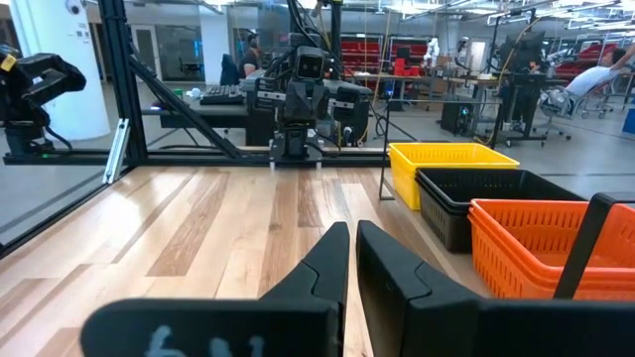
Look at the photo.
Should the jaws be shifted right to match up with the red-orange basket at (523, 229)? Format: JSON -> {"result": true}
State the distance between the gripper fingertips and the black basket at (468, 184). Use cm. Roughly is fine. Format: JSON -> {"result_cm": 40}
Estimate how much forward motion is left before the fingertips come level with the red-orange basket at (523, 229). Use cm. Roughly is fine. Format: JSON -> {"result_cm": 22}
